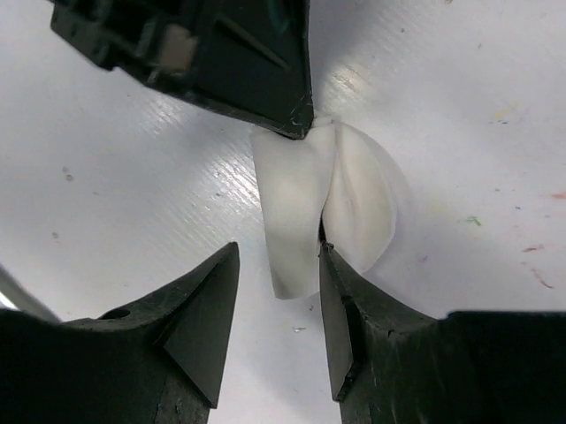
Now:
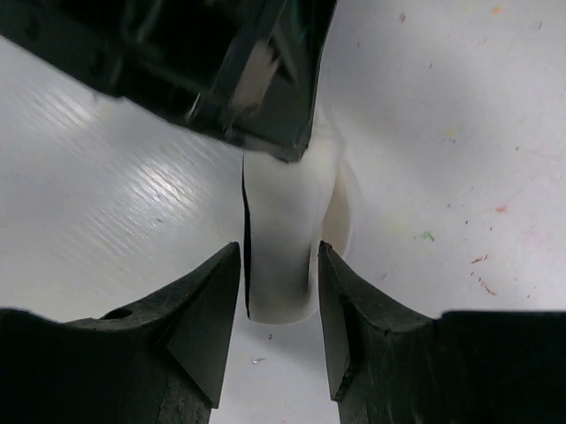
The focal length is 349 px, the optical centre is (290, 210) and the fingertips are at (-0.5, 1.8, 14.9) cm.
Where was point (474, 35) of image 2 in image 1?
[530, 11]
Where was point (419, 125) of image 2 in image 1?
[465, 107]
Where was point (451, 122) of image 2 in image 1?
[501, 103]
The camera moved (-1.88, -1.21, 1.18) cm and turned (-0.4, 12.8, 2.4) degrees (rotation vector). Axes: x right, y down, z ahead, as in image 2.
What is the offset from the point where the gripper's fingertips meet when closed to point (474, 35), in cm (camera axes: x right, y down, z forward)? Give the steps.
Same point in image 1: (530, 11)
Lens distortion: small
Corrected for the turn = (530, 11) rotated by (0.4, -12.8, -2.4) degrees = (422, 23)
Shift in x = 422 - 474 = -52 px
Pixels from centre = 422 - 290 = 132 px
Depth = (focal length × move right - pixels from centre × move ahead) / shift = (349 × (-1.88) - 132 × 1.18) / (-52) = (-656.12 - 155.76) / (-52) = -811.88 / (-52) = 15.6 cm
Right of the camera ≈ 8.4 cm
Down from the camera ≈ -7.9 cm
From the fingertips = (right, down, depth) - fingertips = (8.4, -7.9, 15.6) - (-0.5, 1.8, 14.9) = (8.9, -9.7, 0.7) cm
Between the fingers? no
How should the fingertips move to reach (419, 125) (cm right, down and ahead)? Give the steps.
Same point in image 1: (465, 107)
Lens distortion: small
Corrected for the turn = (465, 107) rotated by (0.4, -12.8, -2.4) degrees = (372, 107)
Shift in x = 372 - 419 = -47 px
Pixels from centre = 372 - 290 = 82 px
Depth = (focal length × move right - pixels from centre × move ahead) / shift = (349 × (-1.88) - 82 × 1.18) / (-47) = (-656.12 - 96.76) / (-47) = -752.88 / (-47) = 16.0 cm
Right of the camera = (x - centre x) × depth / focal length = (419 - 290) × 16.0 / 349 = 5.9 cm
Down from the camera = (y - centre y) × depth / focal length = (125 - 210) × 16.0 / 349 = -3.9 cm
From the fingertips = (right, down, depth) - fingertips = (5.9, -3.9, 16.0) - (-0.5, 1.8, 14.9) = (6.4, -5.7, 1.1) cm
Between the fingers? no
